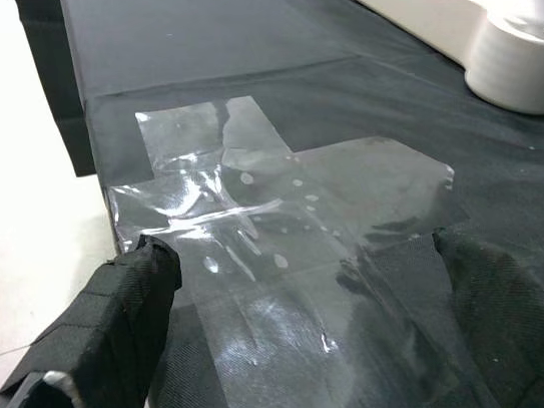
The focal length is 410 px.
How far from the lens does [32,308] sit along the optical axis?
2.585 ft

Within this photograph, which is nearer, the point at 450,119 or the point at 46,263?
the point at 450,119

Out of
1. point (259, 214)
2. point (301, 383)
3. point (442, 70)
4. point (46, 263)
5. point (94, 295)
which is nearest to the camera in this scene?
point (94, 295)

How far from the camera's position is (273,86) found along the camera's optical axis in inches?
8.90

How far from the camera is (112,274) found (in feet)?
0.26

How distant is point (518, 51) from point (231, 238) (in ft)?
0.57

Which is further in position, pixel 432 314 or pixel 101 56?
pixel 101 56

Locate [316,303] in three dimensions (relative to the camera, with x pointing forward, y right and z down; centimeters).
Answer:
(12.1, 1.3, 3.0)

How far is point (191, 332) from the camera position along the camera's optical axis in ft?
0.36

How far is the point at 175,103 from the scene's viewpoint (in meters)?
0.21

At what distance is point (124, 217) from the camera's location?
0.485 feet

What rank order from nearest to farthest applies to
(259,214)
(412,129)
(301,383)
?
1. (301,383)
2. (259,214)
3. (412,129)

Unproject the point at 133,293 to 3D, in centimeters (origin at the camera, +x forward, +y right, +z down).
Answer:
(7.7, -2.6, 1.7)

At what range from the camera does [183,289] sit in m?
0.12

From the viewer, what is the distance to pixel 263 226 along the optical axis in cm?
14.5

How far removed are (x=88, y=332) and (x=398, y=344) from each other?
8.2 centimetres

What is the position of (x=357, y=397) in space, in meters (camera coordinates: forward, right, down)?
(0.100, 0.021, 0.049)

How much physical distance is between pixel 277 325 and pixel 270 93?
0.467 ft

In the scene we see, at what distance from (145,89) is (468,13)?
0.617ft

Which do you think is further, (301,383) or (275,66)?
(275,66)

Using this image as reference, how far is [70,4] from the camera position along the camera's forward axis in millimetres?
298

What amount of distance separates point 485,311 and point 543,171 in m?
0.13

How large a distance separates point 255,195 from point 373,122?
8.2cm
